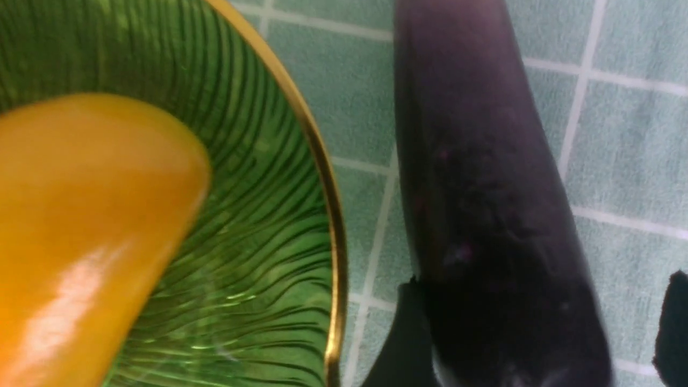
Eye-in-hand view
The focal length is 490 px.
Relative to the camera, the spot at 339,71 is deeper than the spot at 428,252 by 0.031 m.
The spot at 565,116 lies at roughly 0.145 m from the camera.
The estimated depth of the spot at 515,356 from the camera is 0.102 m.
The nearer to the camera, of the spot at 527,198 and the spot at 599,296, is the spot at 527,198.
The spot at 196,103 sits 0.145 m from the camera.
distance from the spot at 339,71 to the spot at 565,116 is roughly 0.068 m
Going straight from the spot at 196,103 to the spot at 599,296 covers 0.133 m.
